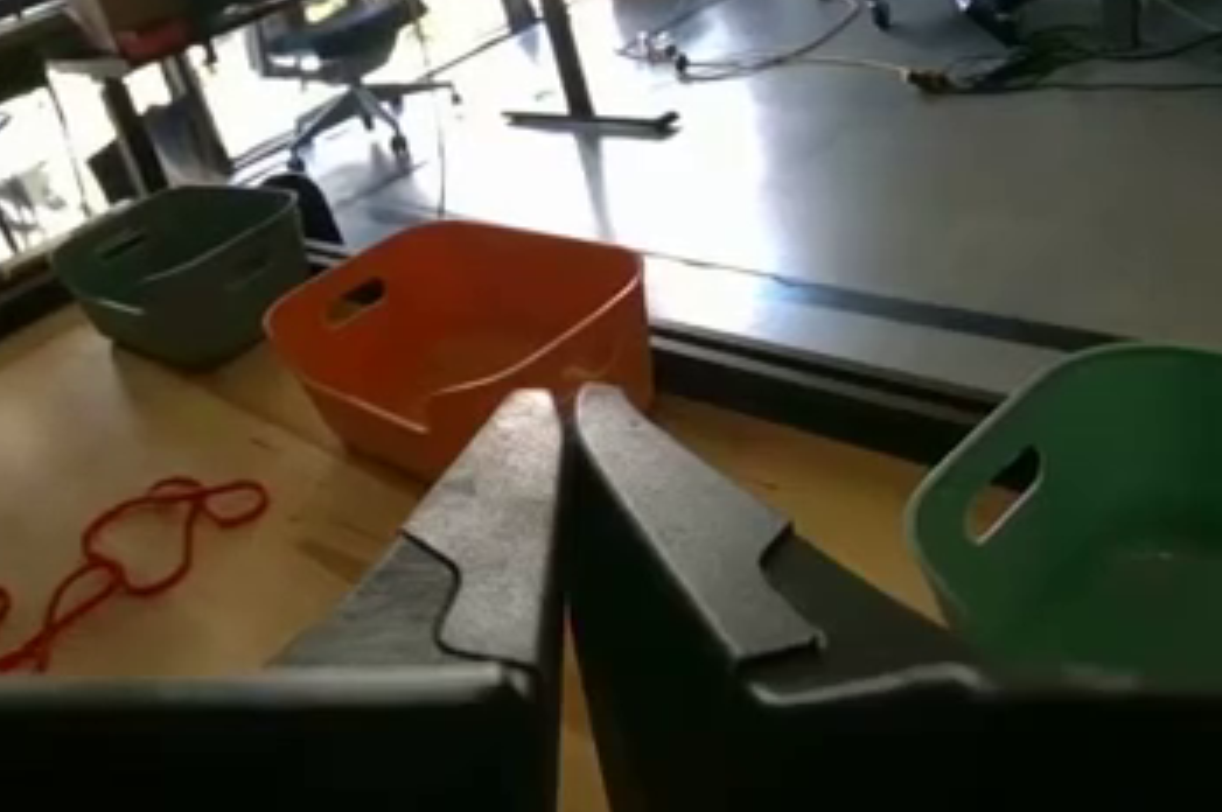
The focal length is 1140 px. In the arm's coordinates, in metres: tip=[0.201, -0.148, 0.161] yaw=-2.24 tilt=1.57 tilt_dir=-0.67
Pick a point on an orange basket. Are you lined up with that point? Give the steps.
Orange basket: pixel (463, 313)
Where the gripper would land if lowered vertically: below the image
Gap right in the image ≈ -0.056 m
Gap up in the image ≈ 0.377 m
Image right, in the arm's axes = (cos(yaw), sin(yaw)) = (cos(-2.24), sin(-2.24)) = (-0.620, -0.784)
Image up, in the arm's axes = (-sin(yaw), cos(yaw)) = (0.784, -0.620)
Move = gap right · image right + gap up · image up = -0.056 · (-0.620, -0.784) + 0.377 · (0.784, -0.620) = (0.330, -0.190) m
Target = tip + move = (0.201, -0.148) + (0.330, -0.190) = (0.531, -0.338) m
Length of the move = √(0.330² + (-0.190)²) = 0.381 m
Lined up (within 0.02 m)? 0.381 ≥ 0.02, so no
